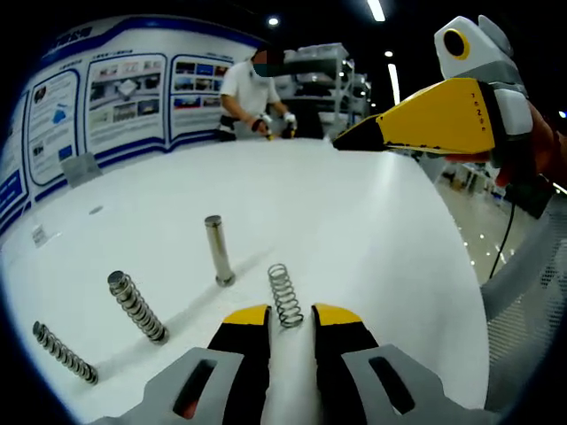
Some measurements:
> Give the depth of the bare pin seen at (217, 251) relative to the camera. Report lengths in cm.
12.6cm
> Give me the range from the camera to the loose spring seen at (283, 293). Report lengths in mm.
137mm
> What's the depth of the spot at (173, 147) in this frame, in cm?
181.1cm
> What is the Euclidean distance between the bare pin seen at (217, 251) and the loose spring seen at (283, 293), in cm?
5.9cm
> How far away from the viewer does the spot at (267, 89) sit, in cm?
127.8cm
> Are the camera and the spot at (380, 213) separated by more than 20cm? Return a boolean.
True
